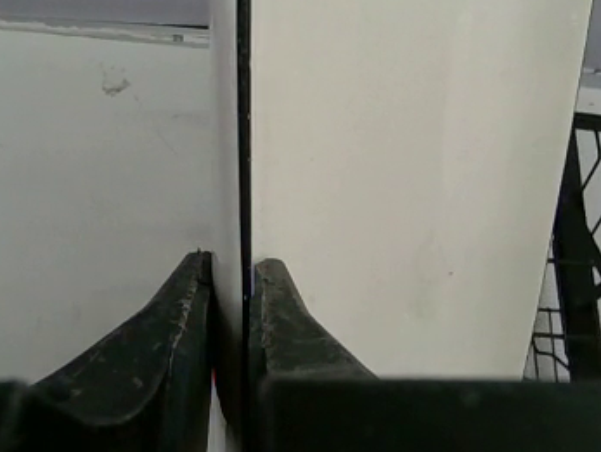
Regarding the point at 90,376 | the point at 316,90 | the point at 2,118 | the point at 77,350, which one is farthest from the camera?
the point at 2,118

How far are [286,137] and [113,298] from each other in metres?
0.431

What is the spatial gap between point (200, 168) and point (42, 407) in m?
0.606

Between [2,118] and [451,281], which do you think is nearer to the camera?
[451,281]

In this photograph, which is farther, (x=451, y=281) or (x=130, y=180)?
(x=130, y=180)

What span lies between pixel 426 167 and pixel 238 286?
114mm

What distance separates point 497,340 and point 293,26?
0.463 ft

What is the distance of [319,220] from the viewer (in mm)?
207

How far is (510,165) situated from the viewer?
0.237 meters

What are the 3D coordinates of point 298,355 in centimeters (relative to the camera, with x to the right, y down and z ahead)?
(0.0, 1.7, 8.9)

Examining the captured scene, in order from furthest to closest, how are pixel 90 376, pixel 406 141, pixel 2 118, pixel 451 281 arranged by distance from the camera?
1. pixel 2 118
2. pixel 451 281
3. pixel 406 141
4. pixel 90 376

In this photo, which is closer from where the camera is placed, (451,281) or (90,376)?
(90,376)

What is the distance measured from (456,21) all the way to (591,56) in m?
0.642

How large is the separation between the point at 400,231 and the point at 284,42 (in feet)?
0.267

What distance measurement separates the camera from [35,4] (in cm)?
66.2

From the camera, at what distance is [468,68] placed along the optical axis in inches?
8.66

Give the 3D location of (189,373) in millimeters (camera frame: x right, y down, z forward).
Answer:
(-14, 19, 89)

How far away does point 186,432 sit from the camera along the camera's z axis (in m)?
0.081

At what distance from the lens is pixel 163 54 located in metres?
0.676

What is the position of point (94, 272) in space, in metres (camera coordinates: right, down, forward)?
(-0.179, 0.041, 0.584)

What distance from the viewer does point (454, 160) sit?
23.0 cm

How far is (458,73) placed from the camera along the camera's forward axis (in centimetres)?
21.9

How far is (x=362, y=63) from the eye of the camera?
0.193 meters
